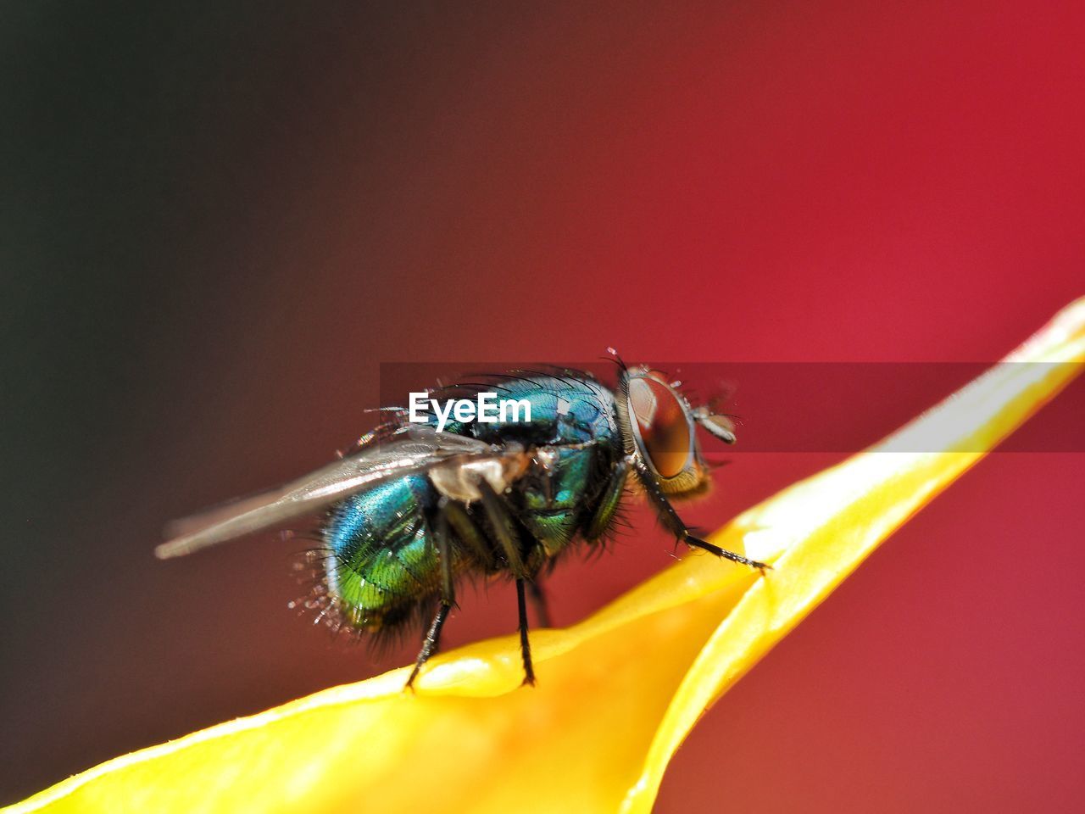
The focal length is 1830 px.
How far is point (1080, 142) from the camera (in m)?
0.04
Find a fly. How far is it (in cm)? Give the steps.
Position in the image: (481, 498)
Opposite edges: (159, 554), (732, 425)
Apparent size = √((732 - 159)² + (554 - 425)²) = 587 px
True size ≈ 1.2 cm
Depth = focal length · true size / apparent size = 1830 · 1.2 / 587 = 3.7 cm
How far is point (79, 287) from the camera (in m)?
0.05
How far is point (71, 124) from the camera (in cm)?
4.9
